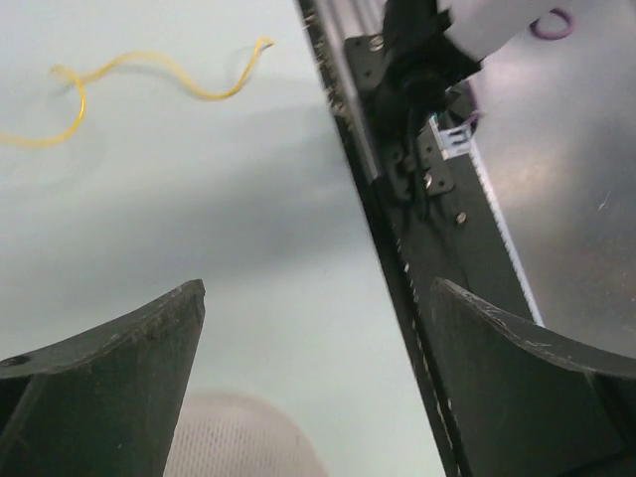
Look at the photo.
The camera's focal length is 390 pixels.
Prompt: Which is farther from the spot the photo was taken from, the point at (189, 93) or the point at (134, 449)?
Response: the point at (189, 93)

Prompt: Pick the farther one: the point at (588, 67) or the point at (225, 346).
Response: the point at (588, 67)

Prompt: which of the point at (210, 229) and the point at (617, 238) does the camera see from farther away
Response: the point at (617, 238)

